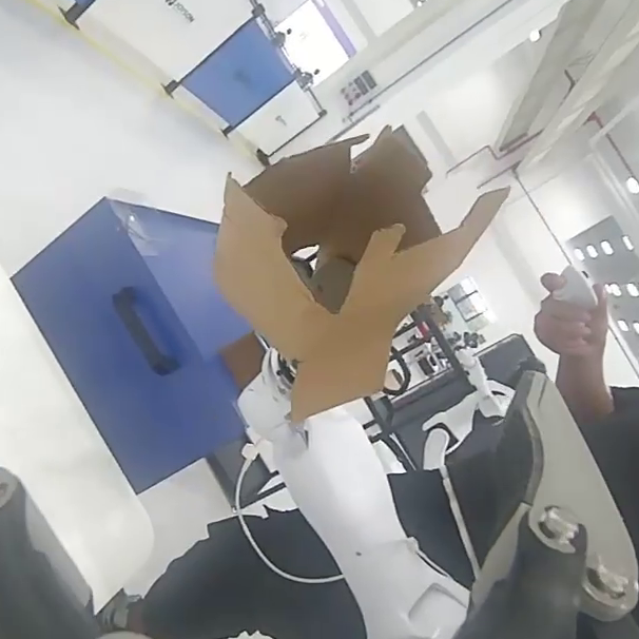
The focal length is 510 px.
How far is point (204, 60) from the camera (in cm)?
481.1
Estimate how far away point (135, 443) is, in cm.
73.7
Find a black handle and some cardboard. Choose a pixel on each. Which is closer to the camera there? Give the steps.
Black handle: at (124, 303), depth: about 73.1 cm
Cardboard: at (372, 202), depth: about 25.0 cm
Compare the depths: 25.0 < 73.1
Closer to the camera: cardboard
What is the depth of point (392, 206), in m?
0.250
